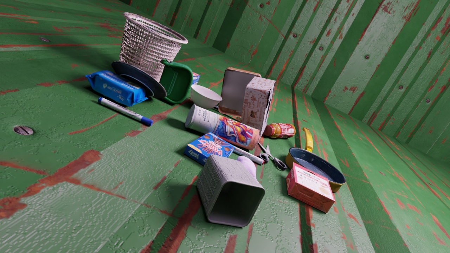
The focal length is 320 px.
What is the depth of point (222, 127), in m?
0.91
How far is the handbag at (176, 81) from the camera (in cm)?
104.7
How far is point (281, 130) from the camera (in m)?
1.20
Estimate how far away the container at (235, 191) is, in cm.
62.3
